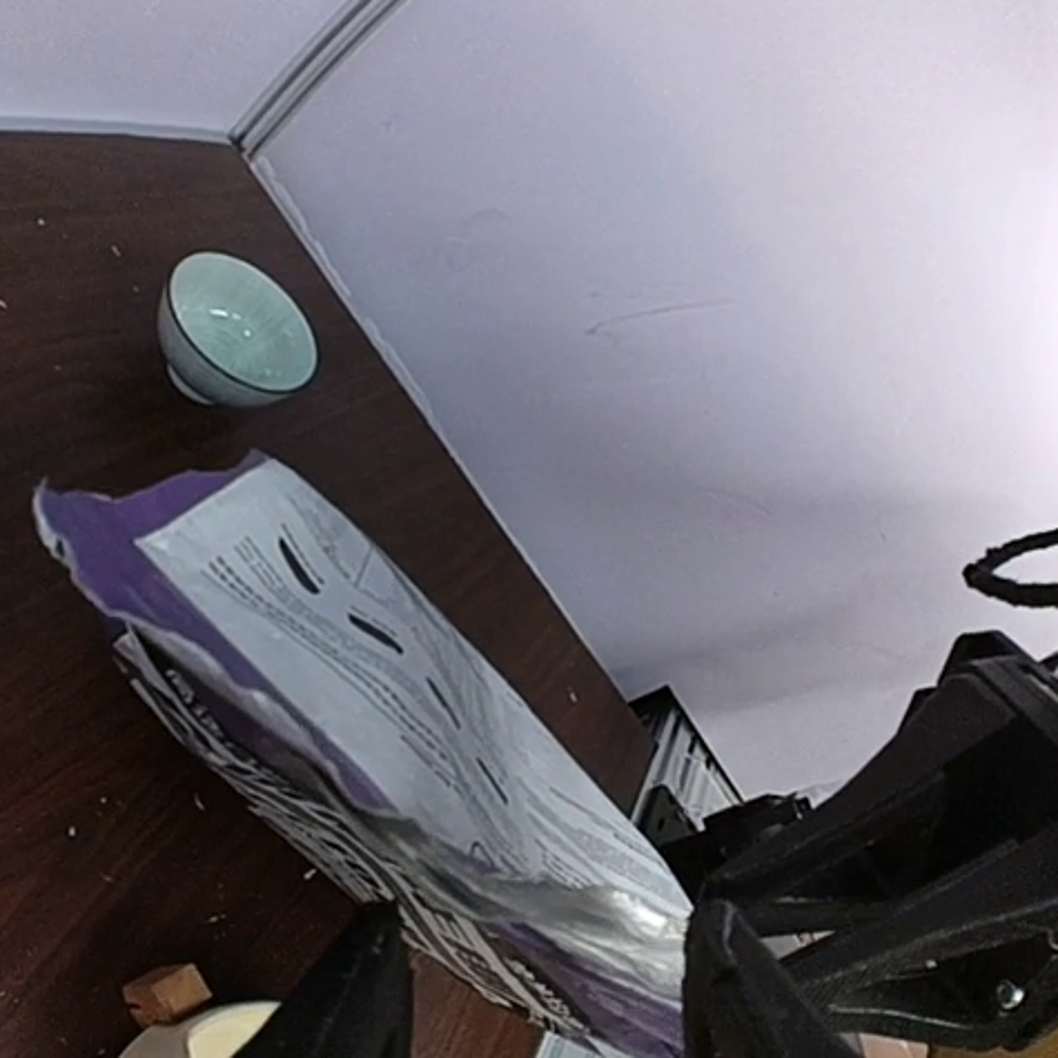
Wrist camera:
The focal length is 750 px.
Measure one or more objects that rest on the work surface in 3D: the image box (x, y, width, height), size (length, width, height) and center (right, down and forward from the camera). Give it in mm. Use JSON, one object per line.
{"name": "small brown wooden block", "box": [123, 964, 89, 65], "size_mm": [21, 20, 46], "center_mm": [-146, 180, 228]}

